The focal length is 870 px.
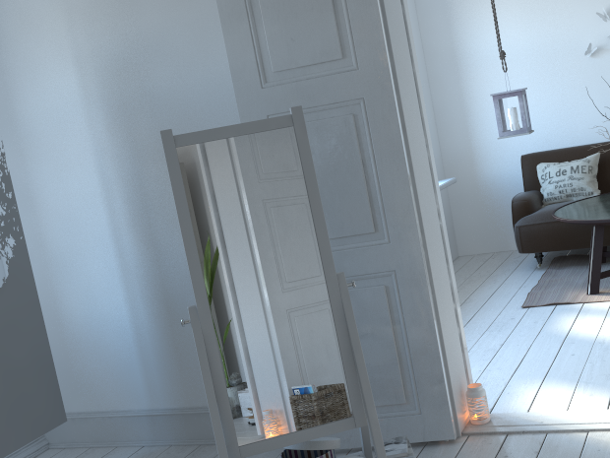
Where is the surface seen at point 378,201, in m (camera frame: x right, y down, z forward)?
(0.30, -0.11, 3.57)

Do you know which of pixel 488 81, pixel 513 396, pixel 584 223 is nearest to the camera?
pixel 513 396

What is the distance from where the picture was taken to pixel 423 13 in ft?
24.5

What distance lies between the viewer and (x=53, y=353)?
15.2 feet

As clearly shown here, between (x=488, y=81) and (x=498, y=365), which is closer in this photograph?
(x=498, y=365)

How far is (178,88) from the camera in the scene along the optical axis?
4.00m

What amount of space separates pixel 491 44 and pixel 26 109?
4216 millimetres

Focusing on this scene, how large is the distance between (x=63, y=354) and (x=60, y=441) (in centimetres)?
48

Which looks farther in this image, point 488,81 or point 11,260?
point 488,81

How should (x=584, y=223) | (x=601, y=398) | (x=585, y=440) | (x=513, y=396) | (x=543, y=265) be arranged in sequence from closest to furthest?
(x=585, y=440)
(x=601, y=398)
(x=513, y=396)
(x=584, y=223)
(x=543, y=265)

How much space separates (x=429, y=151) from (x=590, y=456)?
4.68ft

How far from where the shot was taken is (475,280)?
21.8 feet

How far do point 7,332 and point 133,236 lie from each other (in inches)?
27.9

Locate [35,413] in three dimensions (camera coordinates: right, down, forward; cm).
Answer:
(-120, 82, 404)

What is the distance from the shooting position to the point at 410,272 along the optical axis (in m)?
3.57

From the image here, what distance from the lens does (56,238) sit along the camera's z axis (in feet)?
14.7

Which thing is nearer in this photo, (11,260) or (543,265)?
(11,260)

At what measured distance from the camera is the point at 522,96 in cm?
596

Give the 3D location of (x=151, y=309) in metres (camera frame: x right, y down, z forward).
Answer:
(-0.74, 0.39, 4.31)

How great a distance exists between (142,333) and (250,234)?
155 cm

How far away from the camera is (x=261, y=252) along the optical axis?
302 centimetres

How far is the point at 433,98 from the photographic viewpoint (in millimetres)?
7570

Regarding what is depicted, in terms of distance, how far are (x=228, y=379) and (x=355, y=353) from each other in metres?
0.44
